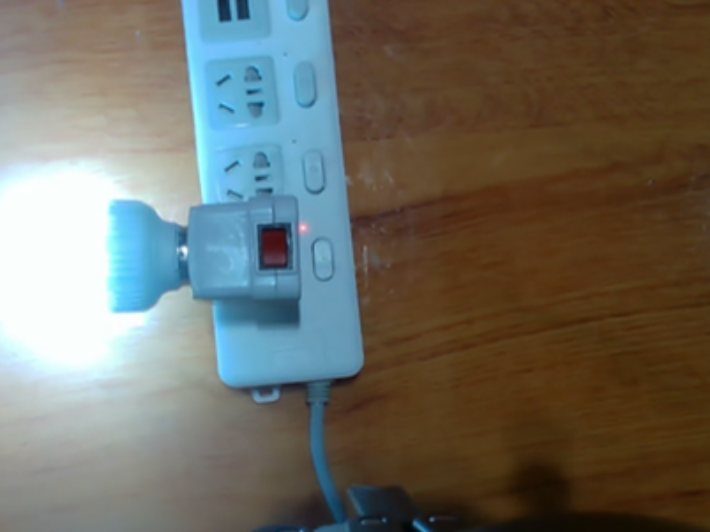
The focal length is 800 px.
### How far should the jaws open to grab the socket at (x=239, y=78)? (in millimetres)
32 mm

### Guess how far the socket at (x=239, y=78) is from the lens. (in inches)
15.1 in

